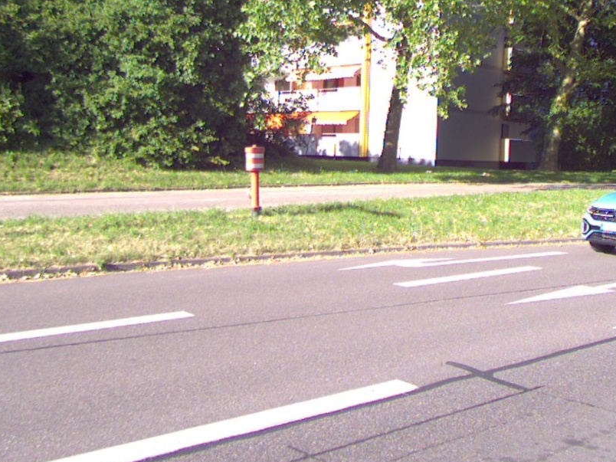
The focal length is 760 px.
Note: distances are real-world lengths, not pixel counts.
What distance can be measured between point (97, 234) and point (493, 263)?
586 cm

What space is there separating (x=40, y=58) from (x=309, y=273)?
12484mm

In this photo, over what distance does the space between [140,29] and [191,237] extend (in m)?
10.3

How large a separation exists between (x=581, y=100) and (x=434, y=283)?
31.8m

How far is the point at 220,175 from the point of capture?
20.1 metres

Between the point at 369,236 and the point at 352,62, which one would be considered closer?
the point at 369,236

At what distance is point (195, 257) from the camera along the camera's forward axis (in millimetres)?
10953

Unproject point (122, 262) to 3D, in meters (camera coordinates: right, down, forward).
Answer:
(-2.52, 0.40, 10.35)

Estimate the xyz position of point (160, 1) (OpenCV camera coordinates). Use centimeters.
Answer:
(-396, -592, 1997)

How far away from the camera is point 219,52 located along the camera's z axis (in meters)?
21.4

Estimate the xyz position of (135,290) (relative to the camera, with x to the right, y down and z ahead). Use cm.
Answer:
(-197, 65, 873)

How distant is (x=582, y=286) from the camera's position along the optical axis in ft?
31.5

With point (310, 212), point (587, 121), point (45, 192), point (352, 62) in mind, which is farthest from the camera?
point (352, 62)

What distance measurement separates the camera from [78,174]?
59.7 feet

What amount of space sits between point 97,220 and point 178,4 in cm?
1057

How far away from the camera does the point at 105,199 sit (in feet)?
51.0

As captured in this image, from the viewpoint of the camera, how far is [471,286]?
940 cm

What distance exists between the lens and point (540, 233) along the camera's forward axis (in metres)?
15.0

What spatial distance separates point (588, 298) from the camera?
8.79 metres

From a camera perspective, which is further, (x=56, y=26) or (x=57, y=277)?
(x=56, y=26)

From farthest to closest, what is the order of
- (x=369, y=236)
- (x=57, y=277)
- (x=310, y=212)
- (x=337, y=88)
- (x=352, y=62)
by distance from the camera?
1. (x=337, y=88)
2. (x=352, y=62)
3. (x=310, y=212)
4. (x=369, y=236)
5. (x=57, y=277)

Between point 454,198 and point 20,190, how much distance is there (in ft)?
31.6

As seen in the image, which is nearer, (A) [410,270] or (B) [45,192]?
(A) [410,270]
